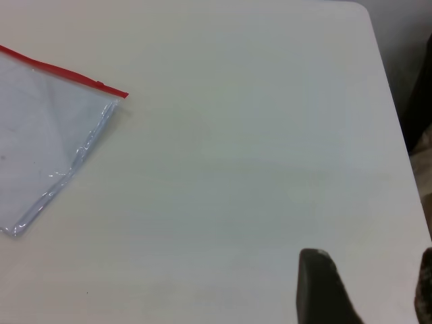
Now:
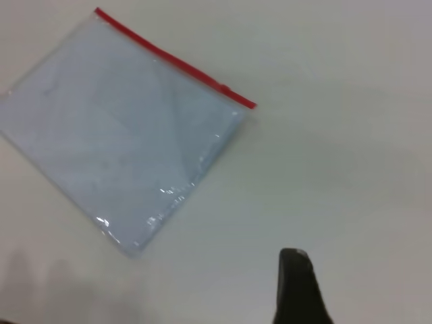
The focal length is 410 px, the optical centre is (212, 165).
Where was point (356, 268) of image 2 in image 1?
[224, 212]
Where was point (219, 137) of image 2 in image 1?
[97, 125]
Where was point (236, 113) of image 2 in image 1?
[110, 103]
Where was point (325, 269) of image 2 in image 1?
[199, 217]
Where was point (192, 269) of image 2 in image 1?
[79, 238]
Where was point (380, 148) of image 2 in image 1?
[233, 119]
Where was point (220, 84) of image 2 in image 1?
[94, 81]
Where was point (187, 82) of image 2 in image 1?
[63, 82]
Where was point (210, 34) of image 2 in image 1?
[81, 43]
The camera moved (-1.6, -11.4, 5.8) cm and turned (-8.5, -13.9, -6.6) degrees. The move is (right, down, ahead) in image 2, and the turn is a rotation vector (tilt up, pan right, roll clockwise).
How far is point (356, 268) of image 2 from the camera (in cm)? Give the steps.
Match in image 1: (224, 212)
Lens distortion: small
Without the rotation = (224, 212) rotated by (8.5, 13.9, 6.6) degrees = (324, 158)
Disparity in y = 158 − 268 = -110 px
Pixels from centre = 158 − 165 = -7 px
Depth = (focal length × move down − pixels from centre × move ahead) / disparity = (410 × (-11.4) − (-7) × 5.8) / (-110) = (-4674 − (-40.6)) / (-110) = -4633.4 / (-110) = 42.1 cm
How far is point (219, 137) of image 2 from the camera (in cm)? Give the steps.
Match in image 1: (97, 125)
Lens distortion: small
Without the rotation = (97, 125) rotated by (8.5, 13.9, 6.6) degrees = (206, 57)
Disparity in y = 57 − 137 = -80 px
Pixels from centre = 57 − 165 = -108 px
Depth = (focal length × move down − pixels from centre × move ahead) / disparity = (410 × (-11.4) − (-108) × 5.8) / (-80) = (-4674 − (-626.4)) / (-80) = -4047.6 / (-80) = 50.6 cm
